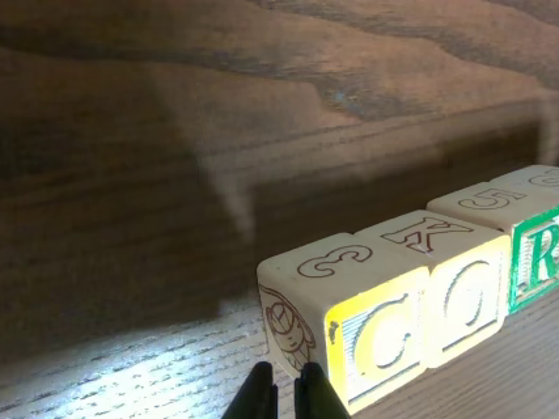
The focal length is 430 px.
Q: is the block at x=342, y=288 thinner than 3.6 inches across
Reply YES or NO.
A: YES
